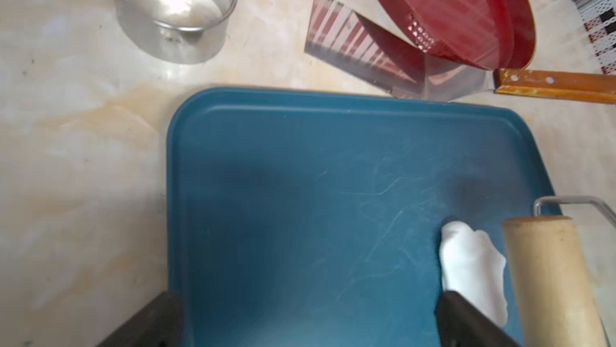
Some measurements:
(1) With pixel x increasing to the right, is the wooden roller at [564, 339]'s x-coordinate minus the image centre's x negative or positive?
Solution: positive
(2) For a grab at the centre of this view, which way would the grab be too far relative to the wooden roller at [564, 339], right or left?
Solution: left
